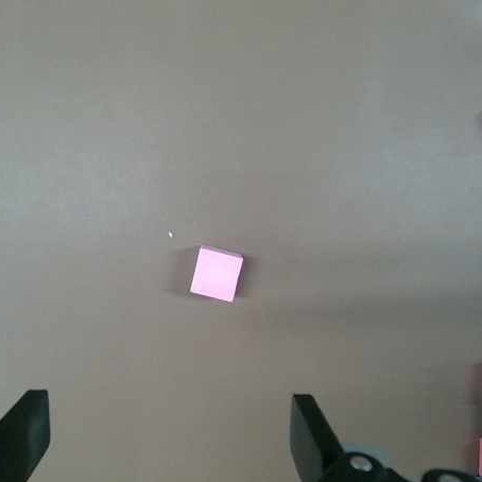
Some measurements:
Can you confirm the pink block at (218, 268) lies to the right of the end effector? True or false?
True
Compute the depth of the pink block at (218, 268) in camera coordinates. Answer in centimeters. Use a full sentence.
Looking through the camera, the pink block at (218, 268) is about 56.1 cm away.
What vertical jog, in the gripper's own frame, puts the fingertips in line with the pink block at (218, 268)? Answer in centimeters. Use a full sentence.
The TCP, moving up or down in the tool frame to center on the pink block at (218, 268), needs to go 1.5 cm up.
